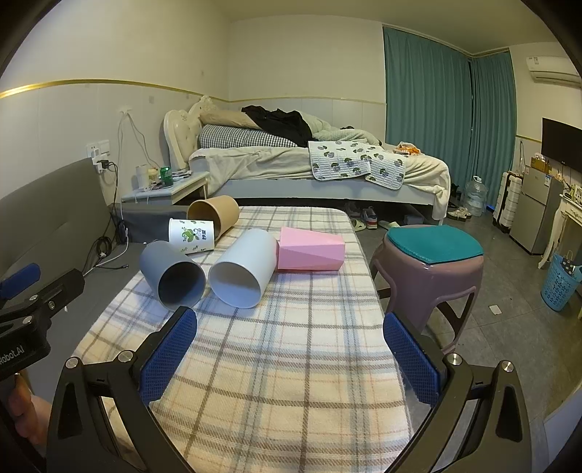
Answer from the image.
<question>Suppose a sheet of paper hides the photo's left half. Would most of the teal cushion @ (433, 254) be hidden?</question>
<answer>No</answer>
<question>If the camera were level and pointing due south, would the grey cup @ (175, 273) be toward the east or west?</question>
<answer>East</answer>
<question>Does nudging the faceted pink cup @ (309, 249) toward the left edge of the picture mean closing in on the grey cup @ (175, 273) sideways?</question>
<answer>Yes</answer>
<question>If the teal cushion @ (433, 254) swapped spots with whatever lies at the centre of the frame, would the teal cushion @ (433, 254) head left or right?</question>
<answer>Left</answer>
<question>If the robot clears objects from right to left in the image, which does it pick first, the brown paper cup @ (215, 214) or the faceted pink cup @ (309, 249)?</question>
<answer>The faceted pink cup</answer>
